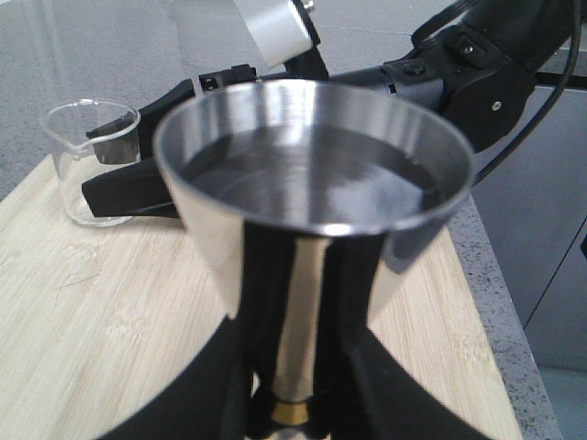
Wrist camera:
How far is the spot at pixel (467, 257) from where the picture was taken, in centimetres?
29.4 centimetres
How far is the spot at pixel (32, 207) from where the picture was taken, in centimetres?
27.9 centimetres
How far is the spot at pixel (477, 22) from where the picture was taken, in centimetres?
27.1 centimetres
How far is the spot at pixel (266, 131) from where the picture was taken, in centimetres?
11.2 centimetres
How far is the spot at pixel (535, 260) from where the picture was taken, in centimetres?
94.4 centimetres
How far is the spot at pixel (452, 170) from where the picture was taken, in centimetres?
9.8 centimetres
